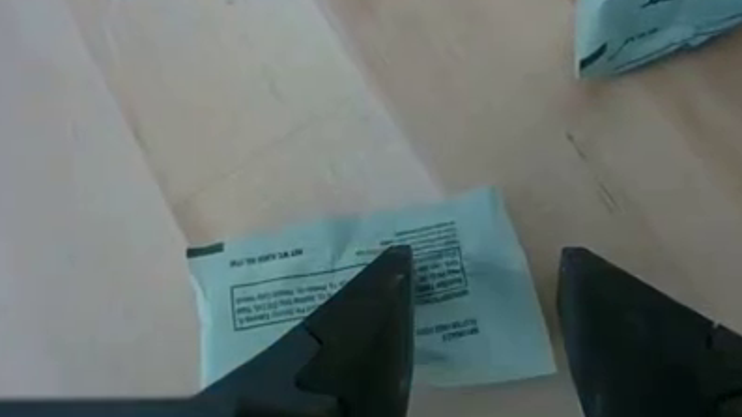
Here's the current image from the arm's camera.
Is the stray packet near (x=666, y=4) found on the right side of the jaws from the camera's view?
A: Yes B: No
A
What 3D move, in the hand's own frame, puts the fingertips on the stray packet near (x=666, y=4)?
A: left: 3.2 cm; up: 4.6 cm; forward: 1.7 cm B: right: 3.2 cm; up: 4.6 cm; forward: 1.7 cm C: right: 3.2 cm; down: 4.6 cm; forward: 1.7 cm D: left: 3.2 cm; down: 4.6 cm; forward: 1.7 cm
B
